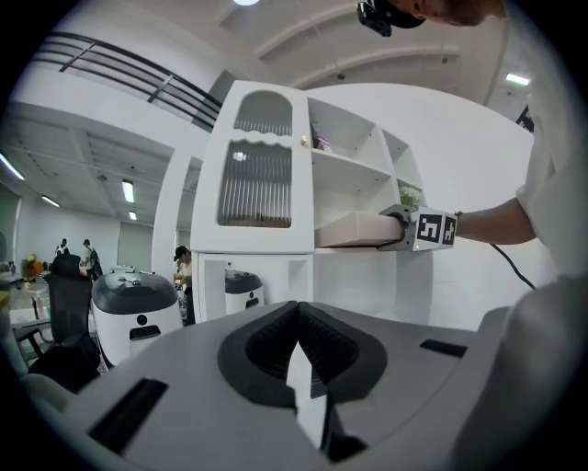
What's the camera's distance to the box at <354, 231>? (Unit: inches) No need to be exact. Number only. 11
